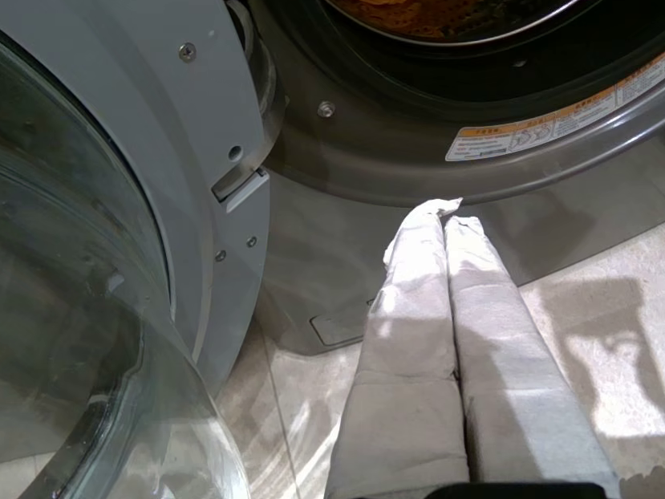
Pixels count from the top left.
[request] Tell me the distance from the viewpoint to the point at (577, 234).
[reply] 66 cm
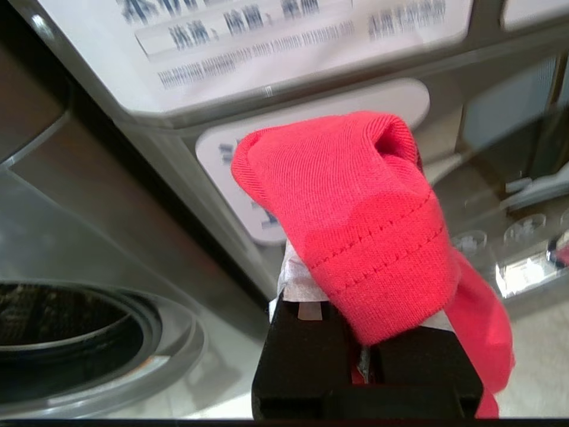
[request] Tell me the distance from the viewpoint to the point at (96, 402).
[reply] 75 cm
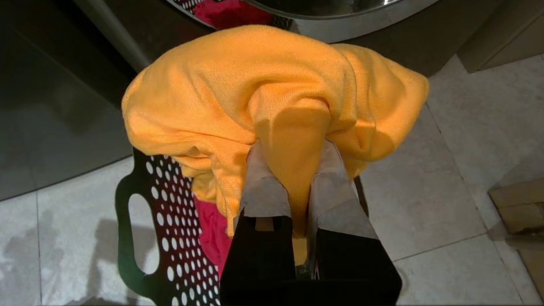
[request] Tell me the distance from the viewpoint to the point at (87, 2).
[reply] 32 cm
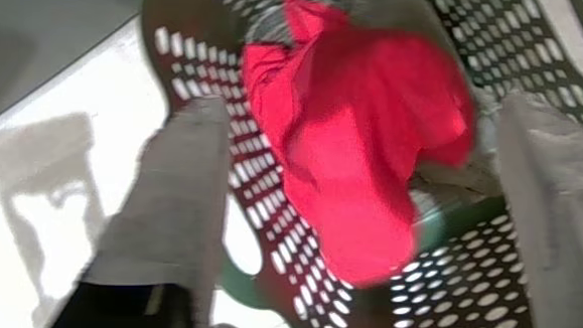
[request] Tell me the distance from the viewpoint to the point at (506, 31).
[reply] 55 cm
